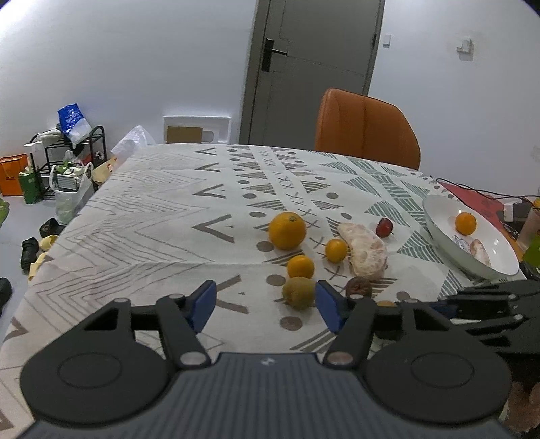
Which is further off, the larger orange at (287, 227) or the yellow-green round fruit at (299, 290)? The larger orange is more distant.
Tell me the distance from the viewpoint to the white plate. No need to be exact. Somewhere near 362 mm.
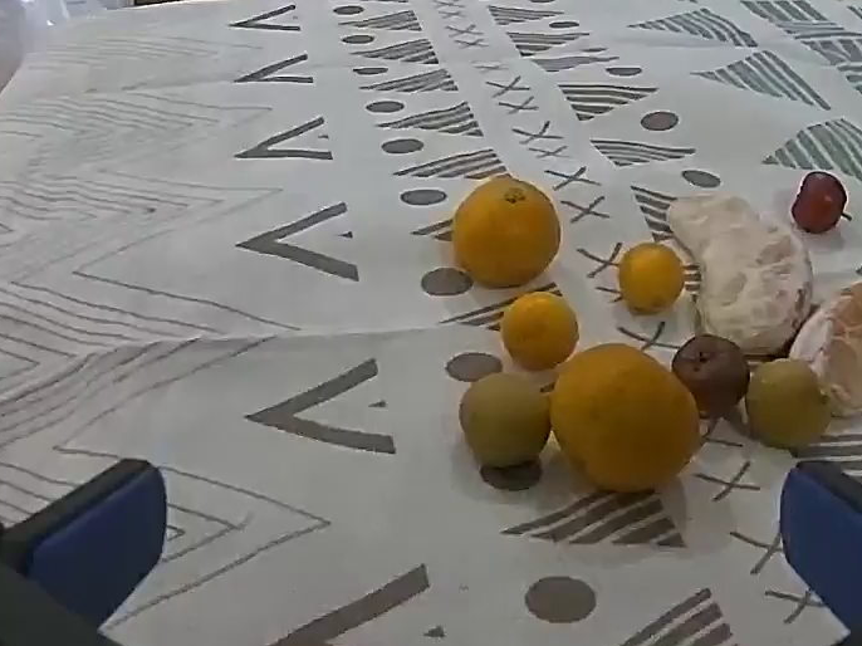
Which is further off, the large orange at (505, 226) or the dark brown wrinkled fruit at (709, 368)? The large orange is more distant.
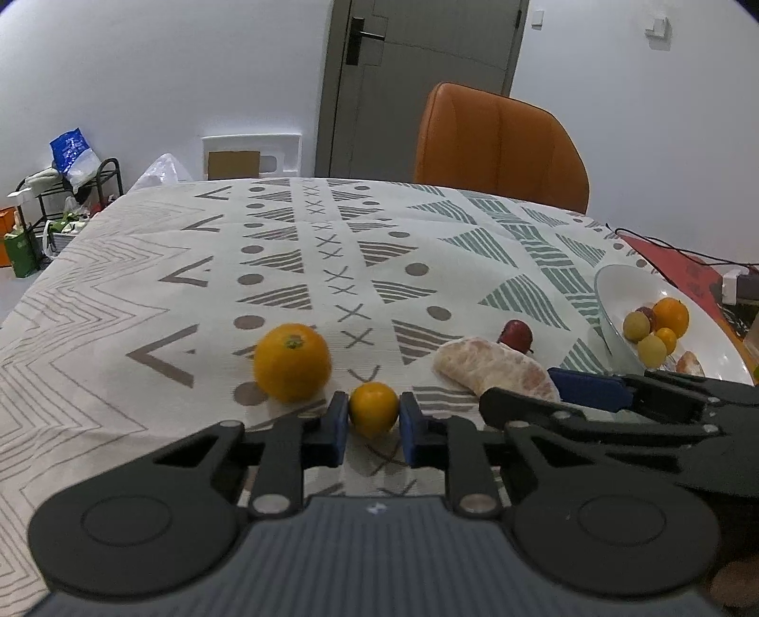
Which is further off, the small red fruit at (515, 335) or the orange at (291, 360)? The small red fruit is more distant.
